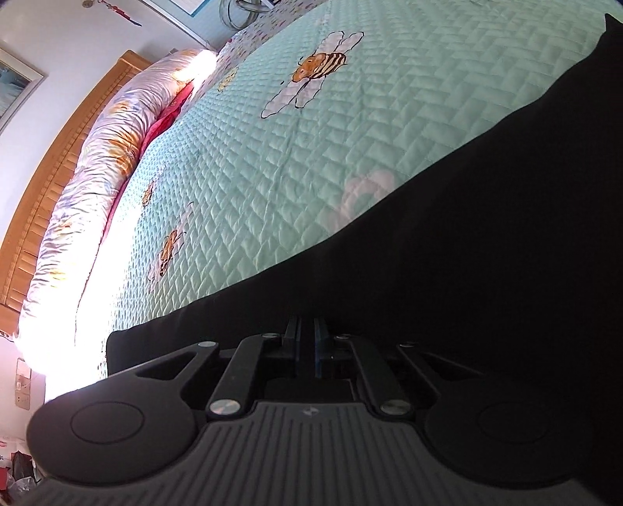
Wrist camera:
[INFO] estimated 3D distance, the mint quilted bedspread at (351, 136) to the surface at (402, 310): 14 centimetres.
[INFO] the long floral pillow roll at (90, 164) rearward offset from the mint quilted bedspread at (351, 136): 62 centimetres.
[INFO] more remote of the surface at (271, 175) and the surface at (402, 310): The surface at (271, 175).
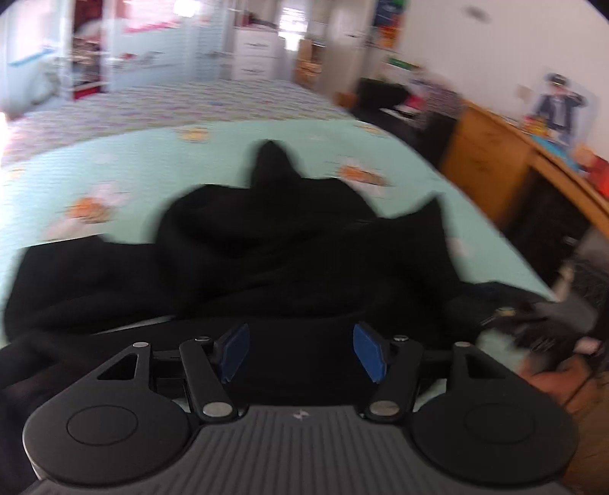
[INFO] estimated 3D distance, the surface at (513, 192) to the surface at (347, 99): 135 centimetres.
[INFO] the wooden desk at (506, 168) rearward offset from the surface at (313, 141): 22 centimetres.
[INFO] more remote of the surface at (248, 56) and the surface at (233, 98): The surface at (248, 56).
